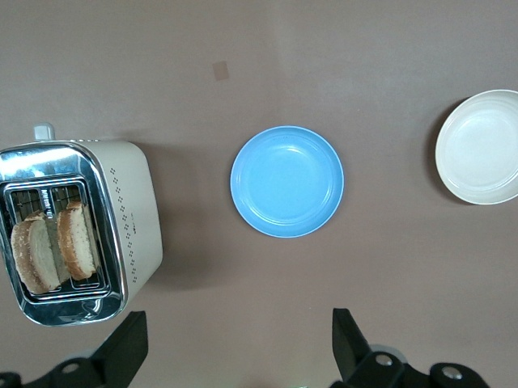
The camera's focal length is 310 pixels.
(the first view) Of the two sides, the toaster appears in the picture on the left.
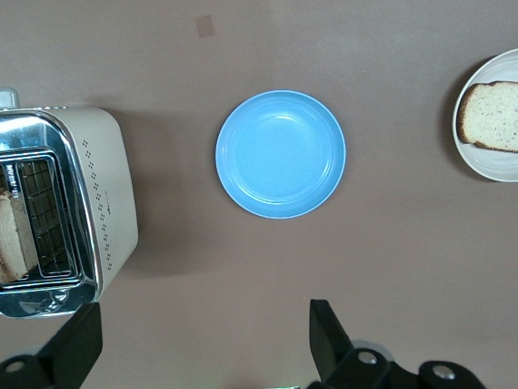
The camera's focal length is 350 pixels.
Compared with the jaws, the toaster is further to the left in the image.
